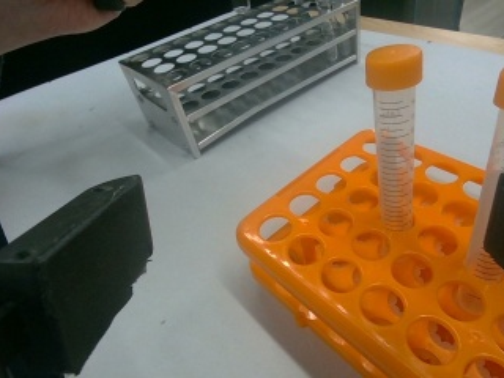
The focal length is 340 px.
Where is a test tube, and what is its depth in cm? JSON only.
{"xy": [394, 62], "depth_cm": 12.2}
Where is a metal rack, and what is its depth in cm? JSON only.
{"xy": [218, 96], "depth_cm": 31.0}
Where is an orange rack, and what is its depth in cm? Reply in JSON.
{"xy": [375, 285], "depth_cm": 14.9}
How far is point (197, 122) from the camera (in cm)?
31.1
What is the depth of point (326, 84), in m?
0.39
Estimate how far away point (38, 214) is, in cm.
29.0
